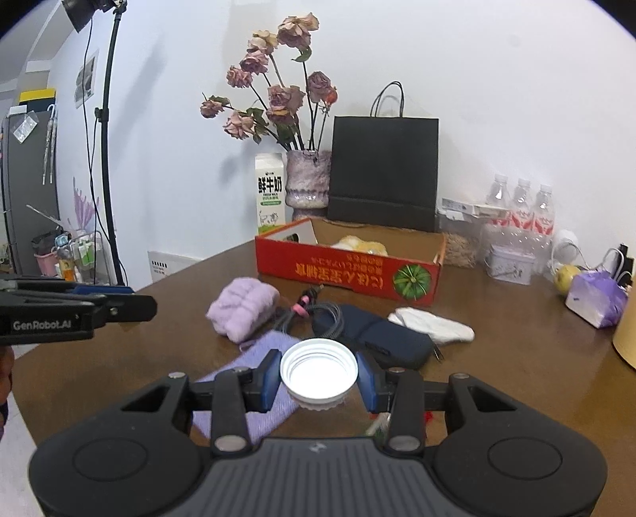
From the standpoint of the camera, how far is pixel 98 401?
0.23 m

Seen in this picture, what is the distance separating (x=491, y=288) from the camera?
50.8 cm

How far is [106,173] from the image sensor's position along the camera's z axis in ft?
2.20

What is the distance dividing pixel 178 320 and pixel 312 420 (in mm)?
256

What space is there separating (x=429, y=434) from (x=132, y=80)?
1.68 metres

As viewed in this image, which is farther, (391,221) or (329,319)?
(391,221)

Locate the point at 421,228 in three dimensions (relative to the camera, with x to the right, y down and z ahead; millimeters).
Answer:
(224, -128, 616)

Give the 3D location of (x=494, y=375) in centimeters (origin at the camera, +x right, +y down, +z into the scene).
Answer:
(19.8, 10.0, 28.2)

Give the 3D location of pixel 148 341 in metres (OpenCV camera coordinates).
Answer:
(-0.223, 0.071, 0.336)

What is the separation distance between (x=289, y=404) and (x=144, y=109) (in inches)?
54.95

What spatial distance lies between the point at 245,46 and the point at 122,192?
0.98 metres

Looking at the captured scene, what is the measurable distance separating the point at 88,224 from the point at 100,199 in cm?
26.2

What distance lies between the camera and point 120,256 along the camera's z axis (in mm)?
1412

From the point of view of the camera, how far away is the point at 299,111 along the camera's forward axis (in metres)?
0.69

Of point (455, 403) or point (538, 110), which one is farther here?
point (538, 110)

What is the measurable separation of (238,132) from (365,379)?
660 millimetres

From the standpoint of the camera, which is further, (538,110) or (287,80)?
(287,80)

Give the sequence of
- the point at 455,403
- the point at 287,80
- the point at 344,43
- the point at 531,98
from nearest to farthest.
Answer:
the point at 455,403 → the point at 531,98 → the point at 344,43 → the point at 287,80

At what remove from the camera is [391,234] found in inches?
25.22

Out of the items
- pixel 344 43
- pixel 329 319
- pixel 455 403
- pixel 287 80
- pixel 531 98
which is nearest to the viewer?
pixel 455 403

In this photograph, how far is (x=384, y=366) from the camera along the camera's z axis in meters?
0.29

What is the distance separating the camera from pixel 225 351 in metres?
0.33

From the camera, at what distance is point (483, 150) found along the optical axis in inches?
23.10
